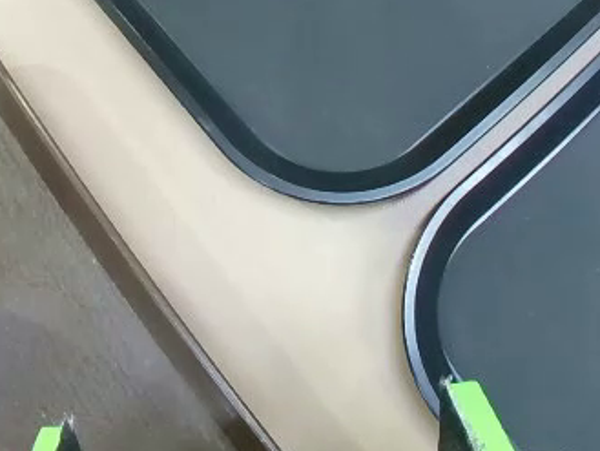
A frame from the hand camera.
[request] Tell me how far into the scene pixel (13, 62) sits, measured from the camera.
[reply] Roughly 26.2 centimeters
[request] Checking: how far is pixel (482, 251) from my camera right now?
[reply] Roughly 24.2 centimeters
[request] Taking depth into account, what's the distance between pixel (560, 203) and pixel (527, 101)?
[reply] Roughly 4.2 centimeters
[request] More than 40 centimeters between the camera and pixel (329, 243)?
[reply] No
